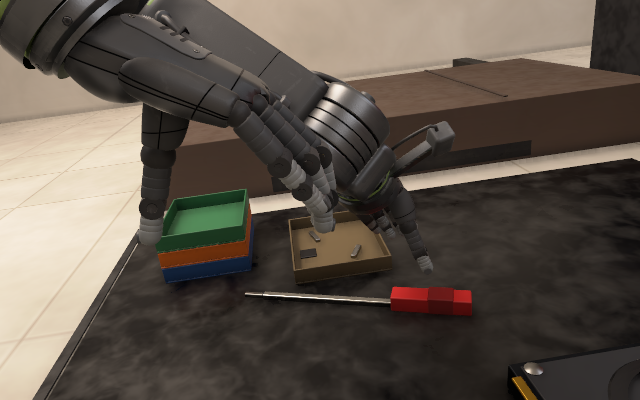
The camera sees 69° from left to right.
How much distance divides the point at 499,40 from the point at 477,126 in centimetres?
199.4

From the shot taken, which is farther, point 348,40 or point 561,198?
point 348,40

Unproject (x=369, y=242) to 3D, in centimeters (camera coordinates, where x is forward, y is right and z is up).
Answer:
(74.6, 7.9, -6.8)

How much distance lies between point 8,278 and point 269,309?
51.7cm

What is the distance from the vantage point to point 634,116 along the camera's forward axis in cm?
106.4

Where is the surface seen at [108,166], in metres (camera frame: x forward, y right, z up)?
(1.450, -0.658, 0.104)

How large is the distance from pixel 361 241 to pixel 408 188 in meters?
0.279

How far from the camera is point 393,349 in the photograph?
51.3 cm

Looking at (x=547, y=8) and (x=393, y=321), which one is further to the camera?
(x=547, y=8)

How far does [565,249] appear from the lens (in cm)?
66.4

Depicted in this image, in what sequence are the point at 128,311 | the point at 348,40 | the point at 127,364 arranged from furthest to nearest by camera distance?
the point at 348,40 > the point at 128,311 > the point at 127,364

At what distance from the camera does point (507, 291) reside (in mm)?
587

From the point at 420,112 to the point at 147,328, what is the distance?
0.699 meters

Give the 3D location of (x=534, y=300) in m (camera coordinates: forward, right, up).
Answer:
(0.564, 0.260, -0.122)

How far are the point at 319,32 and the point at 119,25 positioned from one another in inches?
100.77

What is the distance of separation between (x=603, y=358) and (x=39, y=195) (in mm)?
1313

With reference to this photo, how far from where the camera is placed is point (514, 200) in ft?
2.748

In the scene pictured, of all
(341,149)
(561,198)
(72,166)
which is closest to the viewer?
(341,149)

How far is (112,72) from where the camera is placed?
0.202 metres

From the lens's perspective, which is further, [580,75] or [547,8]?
[547,8]

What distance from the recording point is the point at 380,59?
8.861 ft

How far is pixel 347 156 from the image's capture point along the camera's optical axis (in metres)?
0.358

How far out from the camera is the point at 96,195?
3.908ft
